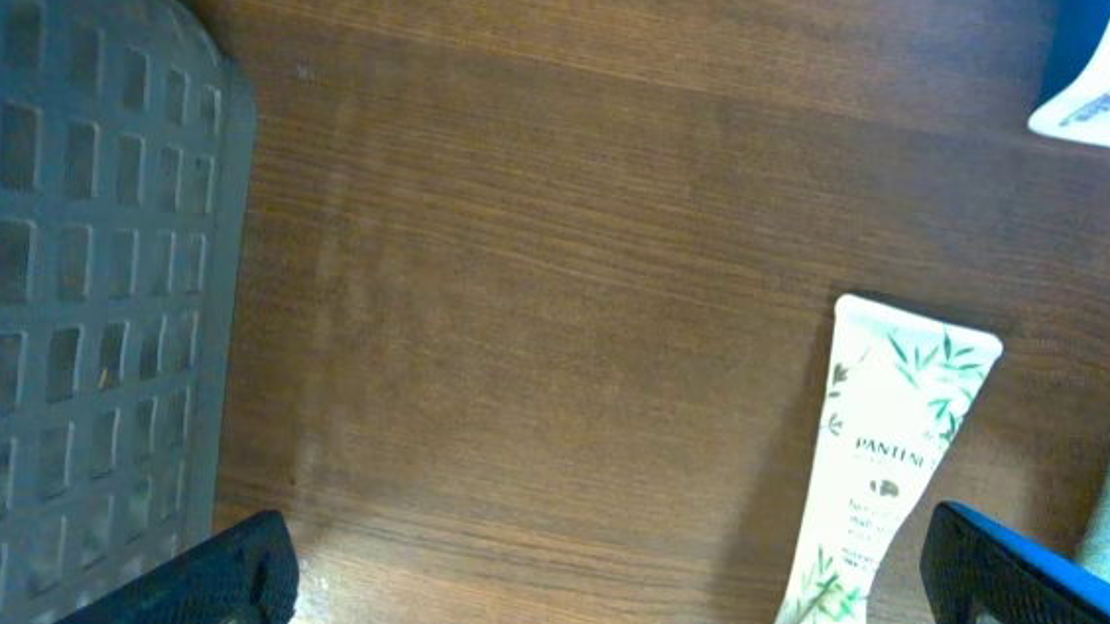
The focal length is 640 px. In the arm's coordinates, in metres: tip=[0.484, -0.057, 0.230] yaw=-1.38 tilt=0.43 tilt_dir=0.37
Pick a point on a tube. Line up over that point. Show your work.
Tube: pixel (912, 363)
Going straight down, the gripper lands at: (649, 368)
Error right in the picture ≈ 0.123 m
Error up in the picture ≈ 0.008 m
Picture right, in the arm's axes = (cos(yaw), sin(yaw)) = (cos(-1.38), sin(-1.38)) = (0.190, -0.982)
Picture up, in the arm's axes = (-sin(yaw), cos(yaw)) = (0.982, 0.190)
Move = error right × picture right + error up × picture up = 0.123 × (0.190, -0.982) + 0.008 × (0.982, 0.190) = (0.031, -0.119) m
New position = tip + move = (0.484, -0.057) + (0.031, -0.119) = (0.515, -0.176) m
Distance to move = √(0.031² + (-0.119)²) = 0.123 m
Lined up before moving (within 0.02 m)? 0.123 ≥ 0.02, so no
